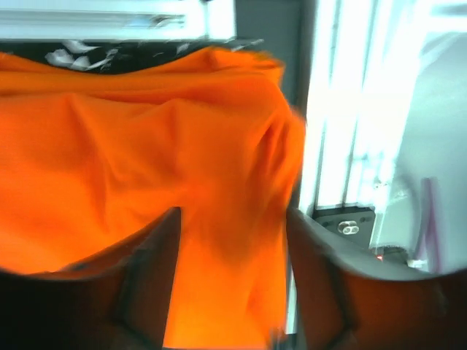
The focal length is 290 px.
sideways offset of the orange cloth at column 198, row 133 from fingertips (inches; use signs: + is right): -0.9
